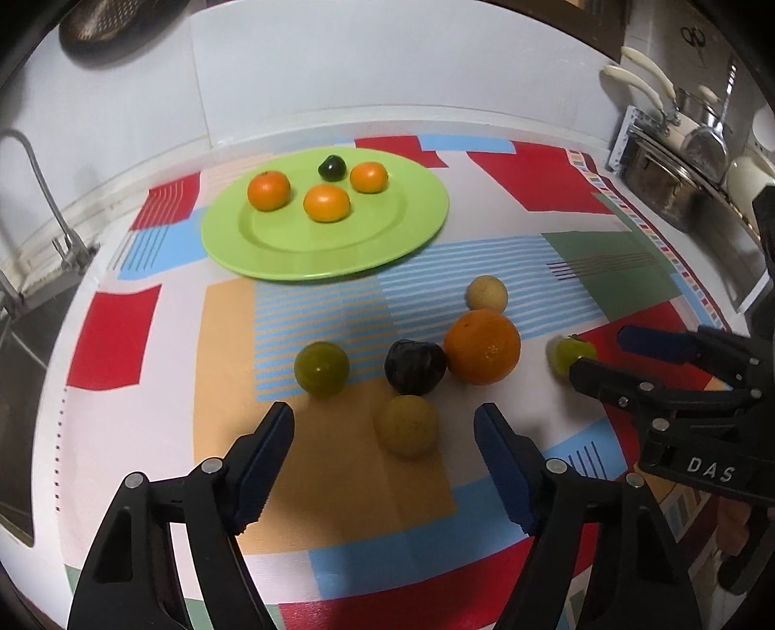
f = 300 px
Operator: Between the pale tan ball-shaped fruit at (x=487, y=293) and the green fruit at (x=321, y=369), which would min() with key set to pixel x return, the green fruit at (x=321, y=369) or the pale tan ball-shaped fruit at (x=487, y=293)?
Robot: The green fruit
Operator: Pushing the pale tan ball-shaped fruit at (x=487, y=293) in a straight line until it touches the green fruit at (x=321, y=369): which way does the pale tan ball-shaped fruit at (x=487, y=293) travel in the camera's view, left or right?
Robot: Left
